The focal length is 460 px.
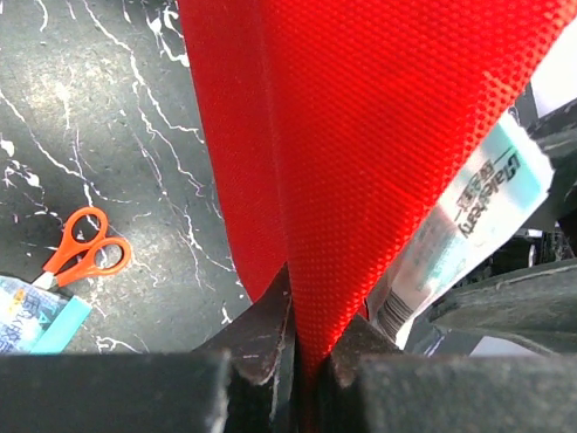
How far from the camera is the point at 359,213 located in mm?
70

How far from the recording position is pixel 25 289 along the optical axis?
10.28 inches

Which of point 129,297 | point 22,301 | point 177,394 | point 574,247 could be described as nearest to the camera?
point 177,394

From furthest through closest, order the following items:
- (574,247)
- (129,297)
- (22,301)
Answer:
(129,297) > (22,301) > (574,247)

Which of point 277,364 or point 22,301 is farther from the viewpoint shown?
point 22,301

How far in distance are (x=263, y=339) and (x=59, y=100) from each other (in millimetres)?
254

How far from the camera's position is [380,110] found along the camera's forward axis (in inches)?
2.58

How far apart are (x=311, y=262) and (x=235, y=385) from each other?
0.04 metres

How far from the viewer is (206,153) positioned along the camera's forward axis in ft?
1.12

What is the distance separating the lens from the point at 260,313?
3.92 inches

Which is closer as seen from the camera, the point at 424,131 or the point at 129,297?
the point at 424,131

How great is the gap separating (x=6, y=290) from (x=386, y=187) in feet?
0.83

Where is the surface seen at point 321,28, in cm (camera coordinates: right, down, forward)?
(0.5, -2.9, 7.0)

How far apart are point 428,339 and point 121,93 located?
0.41 metres

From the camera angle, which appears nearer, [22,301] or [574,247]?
[574,247]

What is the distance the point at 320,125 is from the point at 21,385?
5.3 cm

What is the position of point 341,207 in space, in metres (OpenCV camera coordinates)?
(0.008, -0.001, 0.072)

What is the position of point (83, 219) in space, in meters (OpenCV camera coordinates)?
(-0.126, 0.002, 0.290)

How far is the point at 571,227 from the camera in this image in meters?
0.16

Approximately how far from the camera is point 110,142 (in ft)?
0.98

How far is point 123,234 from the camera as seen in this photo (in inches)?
12.02

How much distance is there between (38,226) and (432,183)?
0.882 feet

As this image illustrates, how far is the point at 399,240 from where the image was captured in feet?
0.22
